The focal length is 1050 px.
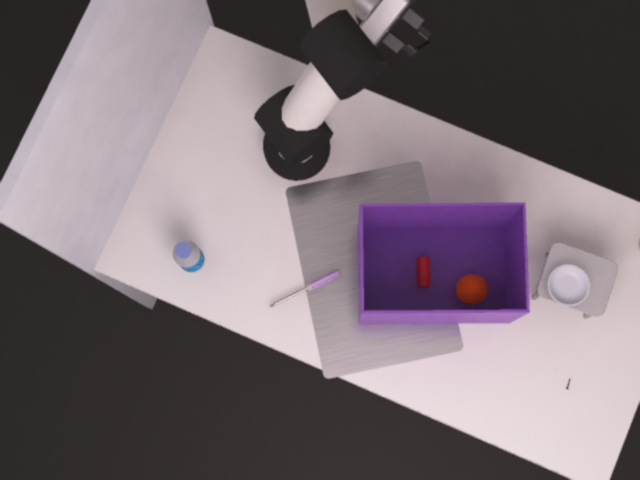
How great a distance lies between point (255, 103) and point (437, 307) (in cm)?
56.1

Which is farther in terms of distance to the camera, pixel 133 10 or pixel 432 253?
pixel 432 253

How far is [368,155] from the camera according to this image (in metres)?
2.143

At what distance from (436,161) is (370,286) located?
291 mm

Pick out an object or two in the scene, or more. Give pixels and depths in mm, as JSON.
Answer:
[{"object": "cylinder", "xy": [423, 272], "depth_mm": 2070}, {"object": "screwdriver", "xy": [313, 285], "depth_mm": 2084}]

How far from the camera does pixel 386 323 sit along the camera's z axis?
206.8cm

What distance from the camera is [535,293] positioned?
6.711ft

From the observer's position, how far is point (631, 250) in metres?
2.102

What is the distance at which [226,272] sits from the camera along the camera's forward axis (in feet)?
6.914

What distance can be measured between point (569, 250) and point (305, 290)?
52.0cm

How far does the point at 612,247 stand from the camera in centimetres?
210.3

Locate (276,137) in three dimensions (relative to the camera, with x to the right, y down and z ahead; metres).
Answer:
(-0.081, -0.190, 1.945)

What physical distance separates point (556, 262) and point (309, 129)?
0.538 m

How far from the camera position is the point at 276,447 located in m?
2.734

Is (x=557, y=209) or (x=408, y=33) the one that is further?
(x=408, y=33)

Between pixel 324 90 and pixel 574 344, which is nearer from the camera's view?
pixel 324 90

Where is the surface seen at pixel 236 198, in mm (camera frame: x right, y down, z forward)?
(-170, -84, 2132)

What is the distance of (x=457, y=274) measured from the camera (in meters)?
2.096
